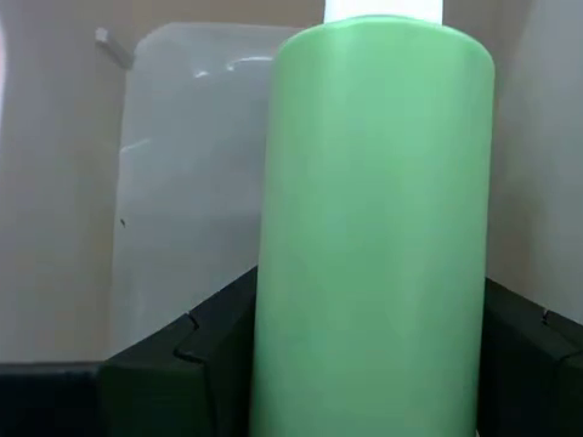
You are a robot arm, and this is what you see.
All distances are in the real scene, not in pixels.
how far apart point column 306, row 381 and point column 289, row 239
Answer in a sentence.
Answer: The vector from point column 306, row 381 to point column 289, row 239 has a length of 0.025 m.
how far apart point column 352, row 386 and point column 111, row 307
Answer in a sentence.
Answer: The vector from point column 352, row 386 to point column 111, row 307 has a length of 0.116 m.
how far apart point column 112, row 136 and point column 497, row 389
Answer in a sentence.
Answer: The vector from point column 112, row 136 to point column 497, row 389 has a length of 0.147 m.
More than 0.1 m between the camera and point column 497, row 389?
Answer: Nope.
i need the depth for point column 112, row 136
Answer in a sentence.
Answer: The camera sees point column 112, row 136 at a depth of 0.152 m.
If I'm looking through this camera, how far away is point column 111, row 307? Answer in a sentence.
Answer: The distance from the camera to point column 111, row 307 is 0.153 m.
